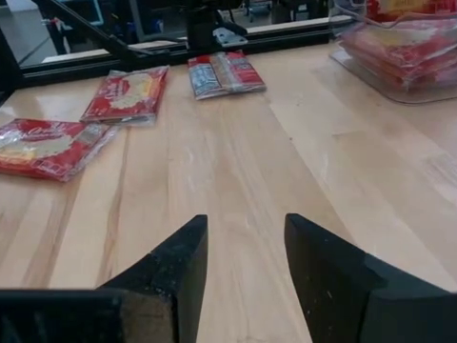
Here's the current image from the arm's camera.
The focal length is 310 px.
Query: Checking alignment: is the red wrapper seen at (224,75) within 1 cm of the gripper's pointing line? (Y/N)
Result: N.
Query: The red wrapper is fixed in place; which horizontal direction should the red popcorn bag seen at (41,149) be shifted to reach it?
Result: Right.
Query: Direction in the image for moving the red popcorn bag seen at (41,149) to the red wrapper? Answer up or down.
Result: Up.
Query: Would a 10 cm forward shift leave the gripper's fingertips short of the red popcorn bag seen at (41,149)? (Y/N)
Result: Y.
